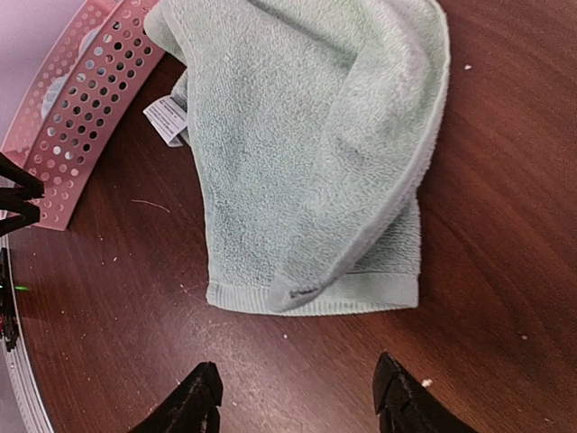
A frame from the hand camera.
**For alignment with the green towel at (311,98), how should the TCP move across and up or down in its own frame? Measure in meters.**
0.009 right / 0.081 up

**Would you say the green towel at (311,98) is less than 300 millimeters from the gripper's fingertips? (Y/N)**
Y

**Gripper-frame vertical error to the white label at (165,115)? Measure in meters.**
0.074 up

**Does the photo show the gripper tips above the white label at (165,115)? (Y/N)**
N

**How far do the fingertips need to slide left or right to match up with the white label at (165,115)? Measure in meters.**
0.084 left

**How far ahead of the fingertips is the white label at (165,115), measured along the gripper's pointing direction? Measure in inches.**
4.9

